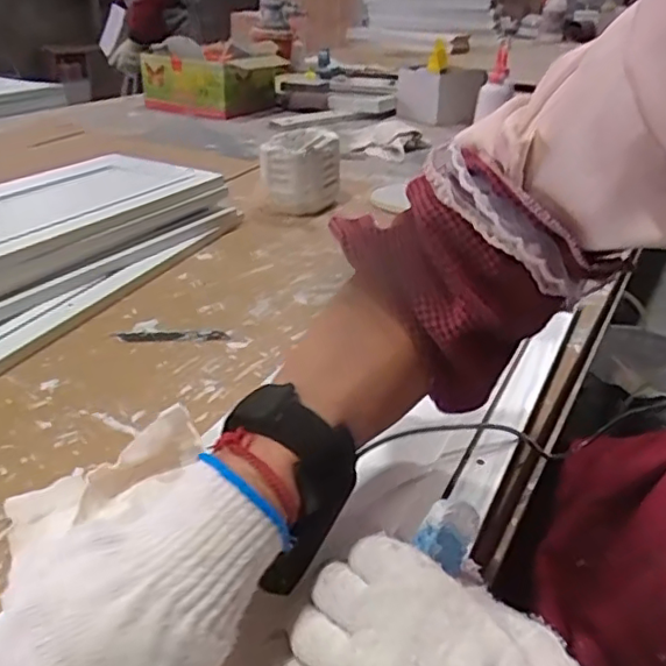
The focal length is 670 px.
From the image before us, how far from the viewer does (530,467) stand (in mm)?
448

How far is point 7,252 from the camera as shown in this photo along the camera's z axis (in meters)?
0.559

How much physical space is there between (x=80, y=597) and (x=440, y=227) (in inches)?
7.93

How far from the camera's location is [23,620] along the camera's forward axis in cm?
21.8

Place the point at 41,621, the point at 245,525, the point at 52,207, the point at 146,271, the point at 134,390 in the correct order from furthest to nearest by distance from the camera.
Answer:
the point at 52,207
the point at 146,271
the point at 134,390
the point at 245,525
the point at 41,621

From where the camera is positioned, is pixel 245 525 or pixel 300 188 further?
pixel 300 188

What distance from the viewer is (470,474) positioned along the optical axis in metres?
0.399

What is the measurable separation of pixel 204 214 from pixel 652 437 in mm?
505

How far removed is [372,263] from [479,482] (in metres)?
0.164

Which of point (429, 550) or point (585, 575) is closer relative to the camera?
point (429, 550)

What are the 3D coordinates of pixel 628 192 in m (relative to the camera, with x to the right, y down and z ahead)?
(0.112, -0.053, 0.258)

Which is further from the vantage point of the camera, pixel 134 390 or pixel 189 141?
pixel 189 141

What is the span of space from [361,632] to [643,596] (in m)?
0.187

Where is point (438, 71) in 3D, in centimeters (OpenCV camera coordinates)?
(21.0, -52.2, 135.4)

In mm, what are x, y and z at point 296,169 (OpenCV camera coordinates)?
(-45, -199, 815)

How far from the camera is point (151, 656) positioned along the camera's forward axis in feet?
0.707

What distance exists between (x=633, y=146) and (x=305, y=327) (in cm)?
36.2

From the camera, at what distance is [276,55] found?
4.905 ft

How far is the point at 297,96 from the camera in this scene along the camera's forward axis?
1508 mm

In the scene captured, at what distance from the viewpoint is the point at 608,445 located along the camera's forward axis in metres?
0.526

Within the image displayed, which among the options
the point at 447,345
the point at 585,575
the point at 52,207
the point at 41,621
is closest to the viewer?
the point at 41,621

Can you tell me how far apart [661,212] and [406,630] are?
0.188 m

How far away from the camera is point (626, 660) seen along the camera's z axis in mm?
353
